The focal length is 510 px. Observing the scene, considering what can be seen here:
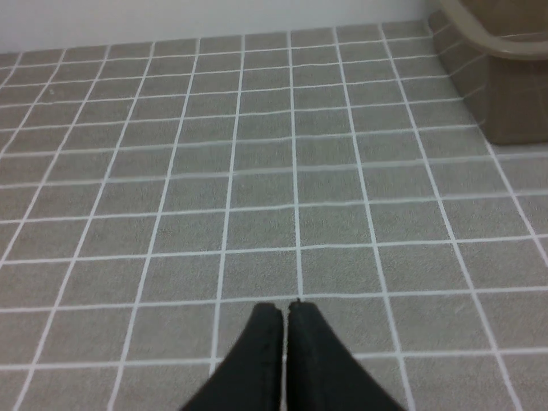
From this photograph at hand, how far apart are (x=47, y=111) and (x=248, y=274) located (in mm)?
271

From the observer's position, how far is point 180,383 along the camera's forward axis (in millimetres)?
249

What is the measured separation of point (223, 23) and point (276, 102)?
0.479ft

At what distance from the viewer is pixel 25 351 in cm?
26.7

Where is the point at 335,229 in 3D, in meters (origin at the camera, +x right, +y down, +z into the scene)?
(0.039, 0.015, 0.326)

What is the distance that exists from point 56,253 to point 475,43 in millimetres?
288

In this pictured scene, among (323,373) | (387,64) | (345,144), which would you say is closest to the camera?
(323,373)

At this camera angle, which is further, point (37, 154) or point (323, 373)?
point (37, 154)

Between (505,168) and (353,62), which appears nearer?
(505,168)

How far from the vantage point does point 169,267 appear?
1.012 ft

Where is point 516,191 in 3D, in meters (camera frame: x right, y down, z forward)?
(0.162, -0.009, 0.347)

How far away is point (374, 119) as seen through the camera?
42.6 cm

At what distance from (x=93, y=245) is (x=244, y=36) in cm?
32.2

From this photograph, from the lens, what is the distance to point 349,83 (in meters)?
0.473

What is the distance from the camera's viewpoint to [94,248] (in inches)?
12.77

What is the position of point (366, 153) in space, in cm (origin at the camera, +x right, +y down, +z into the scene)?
(7.0, -3.9, 38.8)

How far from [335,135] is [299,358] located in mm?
330

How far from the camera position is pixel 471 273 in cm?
29.3

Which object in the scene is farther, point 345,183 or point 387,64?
point 387,64

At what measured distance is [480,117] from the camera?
1.248 feet

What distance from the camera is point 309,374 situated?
0.084m

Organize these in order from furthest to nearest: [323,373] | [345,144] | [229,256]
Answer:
[345,144], [229,256], [323,373]

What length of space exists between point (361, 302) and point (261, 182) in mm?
125
